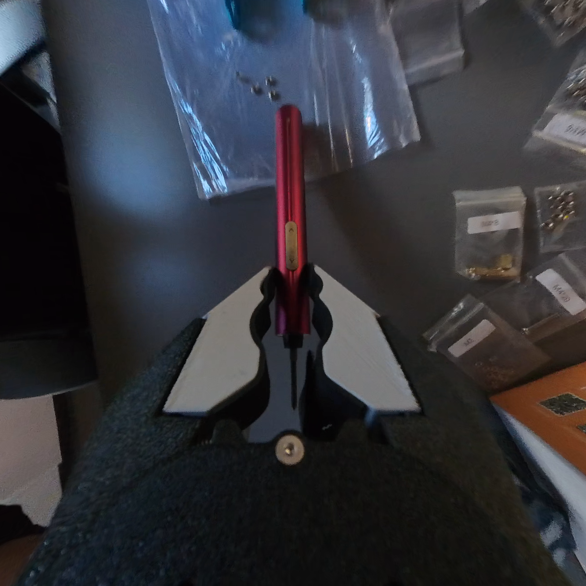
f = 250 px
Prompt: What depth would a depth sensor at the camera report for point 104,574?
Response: Close to 1.5 inches.

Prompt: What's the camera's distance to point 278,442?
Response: About 2.1 inches from the camera.

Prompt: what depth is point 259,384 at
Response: It's roughly 2.8 inches from the lens.

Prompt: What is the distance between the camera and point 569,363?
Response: Maybe 6.1 inches.

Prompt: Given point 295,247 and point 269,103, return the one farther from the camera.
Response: It would be point 269,103.

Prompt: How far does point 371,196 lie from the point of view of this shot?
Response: Somewhere near 7.0 inches.

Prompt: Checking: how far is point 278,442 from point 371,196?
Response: ~6.8 inches

